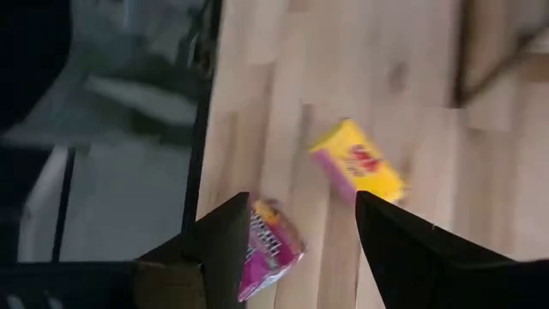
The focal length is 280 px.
(1) Imagine someone sliding the magenta box at (270, 245) over to the yellow box at (358, 163). Right or left, in the image?
Solution: Right.
(2) On the screen, to get to the yellow box at (358, 163), which vertical direction does the magenta box at (270, 245) need to take?
Solution: Up.
